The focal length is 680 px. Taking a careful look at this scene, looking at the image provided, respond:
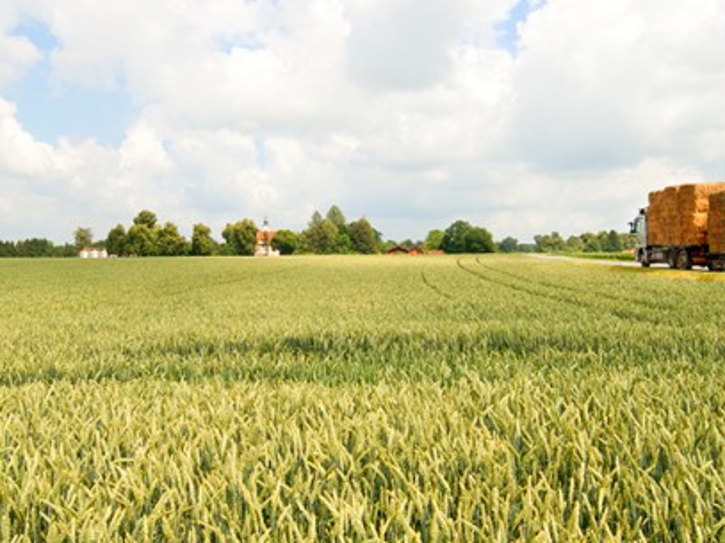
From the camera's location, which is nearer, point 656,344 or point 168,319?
point 656,344

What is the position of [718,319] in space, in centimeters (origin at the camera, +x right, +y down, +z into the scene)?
(533, 72, 1099)

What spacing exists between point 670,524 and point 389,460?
3.40 feet

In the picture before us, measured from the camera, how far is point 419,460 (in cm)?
294

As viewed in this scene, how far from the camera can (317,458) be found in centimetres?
294

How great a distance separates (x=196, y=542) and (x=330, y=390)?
8.48 feet

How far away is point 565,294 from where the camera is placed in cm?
1910

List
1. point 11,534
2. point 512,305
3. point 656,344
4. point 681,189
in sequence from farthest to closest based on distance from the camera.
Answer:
point 681,189, point 512,305, point 656,344, point 11,534

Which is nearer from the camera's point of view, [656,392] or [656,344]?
[656,392]

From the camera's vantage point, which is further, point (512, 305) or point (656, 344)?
point (512, 305)

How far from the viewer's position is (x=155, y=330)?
10.0 metres

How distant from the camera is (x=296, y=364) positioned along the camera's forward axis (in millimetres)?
7052

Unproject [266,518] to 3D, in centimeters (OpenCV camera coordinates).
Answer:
(-36, 89, 247)

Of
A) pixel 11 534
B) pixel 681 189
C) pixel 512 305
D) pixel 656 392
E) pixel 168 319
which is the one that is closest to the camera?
pixel 11 534

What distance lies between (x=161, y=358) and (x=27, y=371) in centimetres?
135

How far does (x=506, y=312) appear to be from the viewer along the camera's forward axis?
12787 mm

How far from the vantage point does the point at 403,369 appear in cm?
625

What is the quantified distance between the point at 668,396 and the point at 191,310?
11.3 meters

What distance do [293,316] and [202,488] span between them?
400 inches

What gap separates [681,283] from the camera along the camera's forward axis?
2188 cm

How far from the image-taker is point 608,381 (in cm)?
507

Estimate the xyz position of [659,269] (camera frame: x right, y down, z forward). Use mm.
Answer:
(16279, -127, 39786)

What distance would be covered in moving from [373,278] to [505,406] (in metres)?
29.5
